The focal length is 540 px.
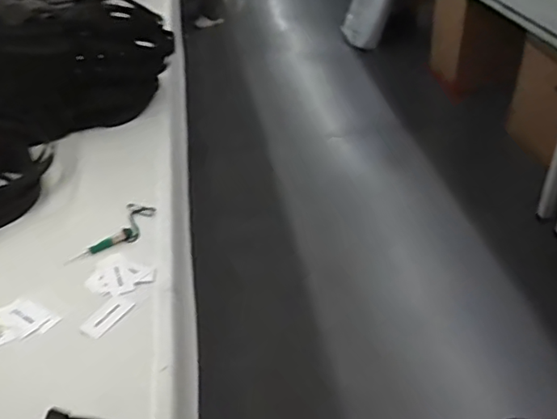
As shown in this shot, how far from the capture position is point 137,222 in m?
1.025

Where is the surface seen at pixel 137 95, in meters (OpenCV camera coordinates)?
(-0.363, -0.287, 1.421)

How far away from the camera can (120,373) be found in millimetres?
747

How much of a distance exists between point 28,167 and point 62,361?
52.9 cm

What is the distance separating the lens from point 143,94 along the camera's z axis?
1.441 meters

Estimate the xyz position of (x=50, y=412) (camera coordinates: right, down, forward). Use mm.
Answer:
(-218, 194, 490)

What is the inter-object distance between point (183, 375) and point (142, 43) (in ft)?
3.420

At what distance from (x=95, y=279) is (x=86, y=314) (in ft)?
0.275

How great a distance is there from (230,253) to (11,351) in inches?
78.58

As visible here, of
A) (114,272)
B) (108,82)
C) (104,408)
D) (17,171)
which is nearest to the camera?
(104,408)

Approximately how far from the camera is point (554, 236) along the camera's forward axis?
2.493 metres

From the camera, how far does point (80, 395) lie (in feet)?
2.371

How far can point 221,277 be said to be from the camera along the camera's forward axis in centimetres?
276.1

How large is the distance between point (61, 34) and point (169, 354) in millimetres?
848

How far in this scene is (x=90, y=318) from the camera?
81.8 centimetres

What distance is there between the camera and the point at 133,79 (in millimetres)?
1413

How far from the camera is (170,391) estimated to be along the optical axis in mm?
720

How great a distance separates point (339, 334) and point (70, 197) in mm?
1305

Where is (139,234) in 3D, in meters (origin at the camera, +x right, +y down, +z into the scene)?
(-0.259, 0.050, 0.998)

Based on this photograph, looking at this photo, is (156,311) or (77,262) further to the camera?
(77,262)

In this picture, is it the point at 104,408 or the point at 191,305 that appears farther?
the point at 191,305

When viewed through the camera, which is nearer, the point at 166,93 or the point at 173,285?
the point at 173,285

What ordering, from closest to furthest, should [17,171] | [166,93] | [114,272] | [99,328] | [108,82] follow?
[99,328], [114,272], [17,171], [108,82], [166,93]
